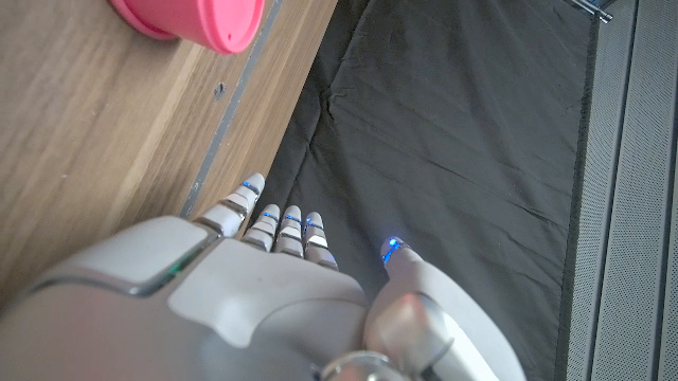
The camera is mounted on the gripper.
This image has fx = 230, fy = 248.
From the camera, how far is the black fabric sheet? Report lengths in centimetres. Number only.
63.8

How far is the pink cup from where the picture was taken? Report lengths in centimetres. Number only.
11.0

